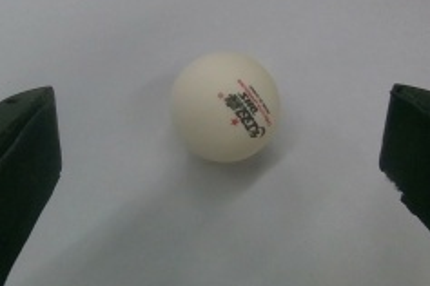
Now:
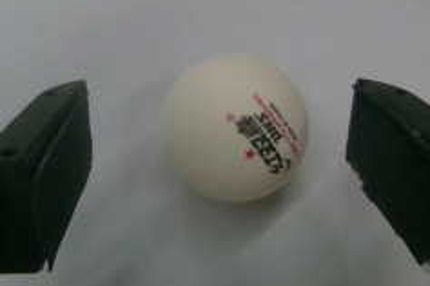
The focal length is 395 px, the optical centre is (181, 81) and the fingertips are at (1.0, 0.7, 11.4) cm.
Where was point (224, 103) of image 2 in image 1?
[216, 86]
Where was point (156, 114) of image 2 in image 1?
[159, 107]
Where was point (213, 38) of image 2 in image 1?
[209, 42]
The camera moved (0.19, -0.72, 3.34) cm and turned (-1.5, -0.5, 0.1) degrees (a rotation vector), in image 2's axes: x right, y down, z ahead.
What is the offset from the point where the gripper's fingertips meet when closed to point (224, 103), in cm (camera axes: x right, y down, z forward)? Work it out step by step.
In image 1: (216, 86)
Lens distortion: small
Without the rotation = (216, 86) rotated by (1.5, 0.5, -0.1) degrees = (219, 76)
Parallax in y = 76 - 103 = -27 px
Pixels from centre = 76 - 81 = -5 px
Depth = (focal length * move down - pixels from centre * move ahead) / parallax = (395 * (-0.72) - (-5) * 3.34) / (-27) = (-284.4 - (-16.7)) / (-27) = -267.7 / (-27) = 9.9 cm
Right of the camera = (x - centre x) * depth / focal length = (224 - 181) * 9.9 / 395 = 1.1 cm
Down from the camera = (y - centre y) * depth / focal length = (103 - 81) * 9.9 / 395 = 0.6 cm
From the fingertips = (right, down, depth) - fingertips = (1.1, 0.6, 9.9) - (1.0, 0.7, 11.4) = (0.1, -0.1, -1.5) cm
If I closed now, would that point be between the fingertips? yes
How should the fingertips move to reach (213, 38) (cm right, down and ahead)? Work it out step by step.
In image 1: (209, 42)
Lens distortion: small
Without the rotation = (209, 42) rotated by (1.5, 0.5, -0.1) degrees = (212, 31)
Parallax in y = 31 - 38 = -7 px, too small to triangulate
Depth by eye ~ 15.4 cm
Right of the camera = (x - centre x) * depth / focal length = (213 - 181) * 15.4 / 395 = 1.2 cm
Down from the camera = (y - centre y) * depth / focal length = (38 - 81) * 15.4 / 395 = -1.7 cm
From the fingertips = (right, down, depth) - fingertips = (1.2, -1.7, 15.4) - (1.0, 0.7, 11.4) = (0.2, -2.4, 4.0) cm
If I closed now, would that point be between the fingertips? no
